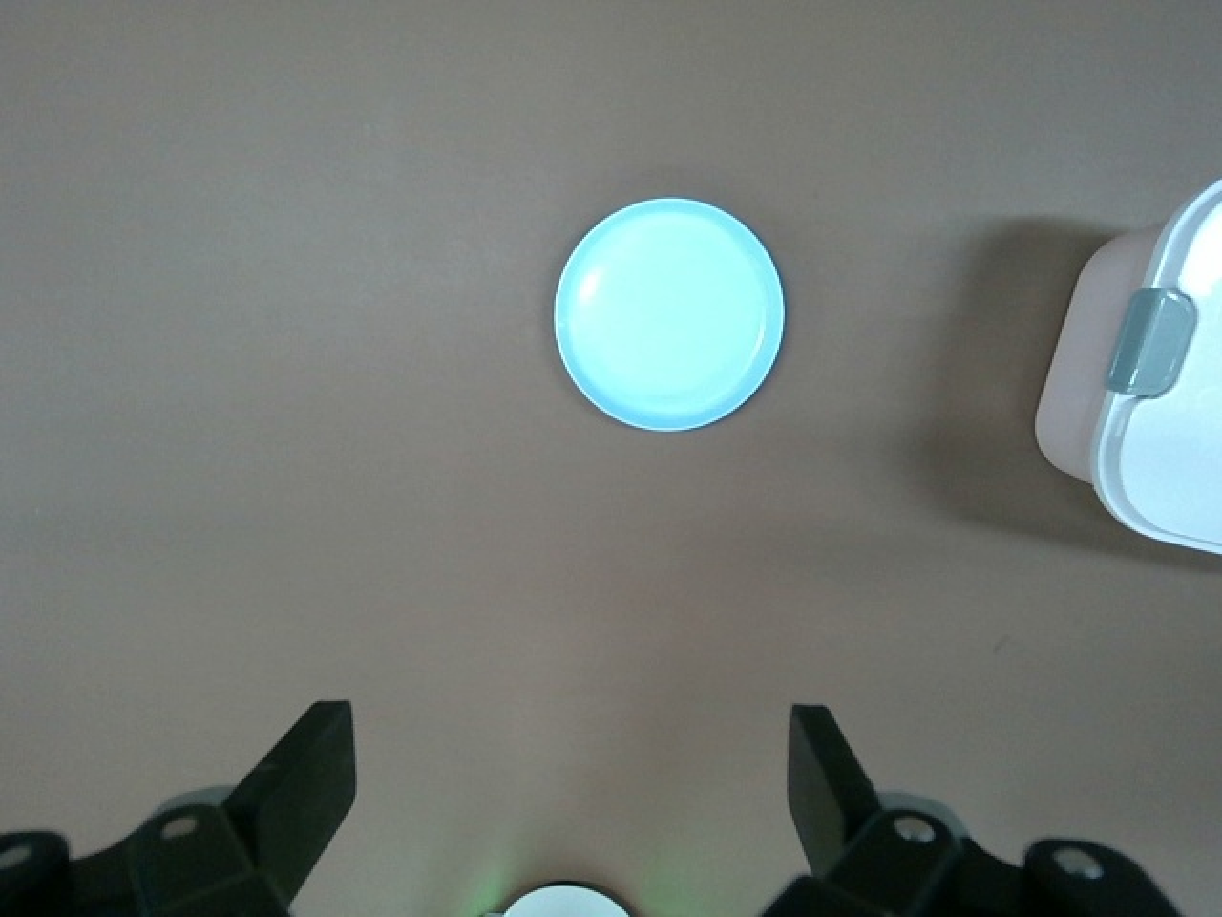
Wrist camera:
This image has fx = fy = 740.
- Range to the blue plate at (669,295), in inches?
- roughly 24.0 in
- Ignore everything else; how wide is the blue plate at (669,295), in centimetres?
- roughly 18.5 cm
